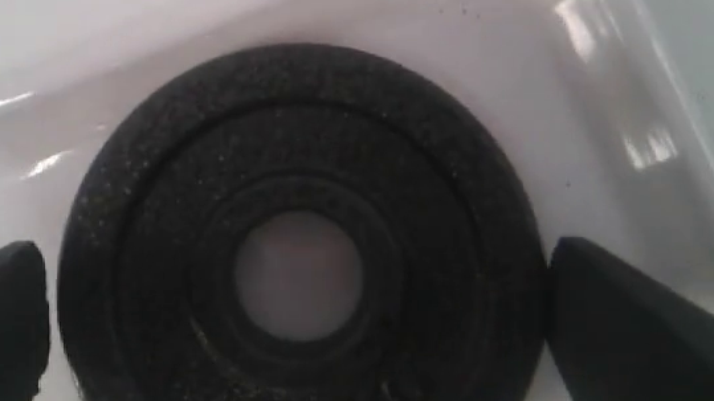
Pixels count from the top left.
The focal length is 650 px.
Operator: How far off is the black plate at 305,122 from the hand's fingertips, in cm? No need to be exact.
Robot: 3
